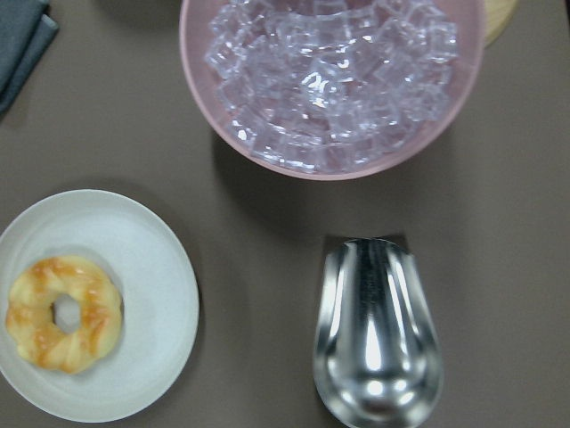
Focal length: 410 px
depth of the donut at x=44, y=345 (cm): 36
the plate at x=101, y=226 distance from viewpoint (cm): 37
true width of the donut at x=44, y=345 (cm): 10
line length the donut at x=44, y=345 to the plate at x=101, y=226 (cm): 11
